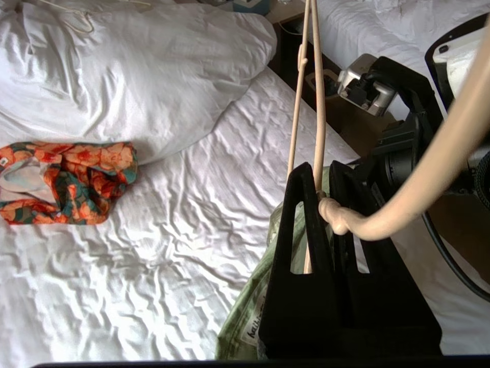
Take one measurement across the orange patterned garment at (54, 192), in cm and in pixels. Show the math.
Actual size ≈ 22.1 cm
Endpoints: (54, 143), (54, 223)
Size in pixels = 223 - 143 = 80 px
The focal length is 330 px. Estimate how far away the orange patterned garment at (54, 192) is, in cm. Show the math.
Depth = focal length * actual size / size in pixels = 330 * 22.1 / 80 = 91.2 cm
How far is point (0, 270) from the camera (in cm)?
84.3
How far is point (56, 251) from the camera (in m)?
0.88
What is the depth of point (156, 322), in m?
0.78
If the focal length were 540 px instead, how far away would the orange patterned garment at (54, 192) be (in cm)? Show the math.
Depth = focal length * actual size / size in pixels = 540 * 22.1 / 80 = 149.2 cm
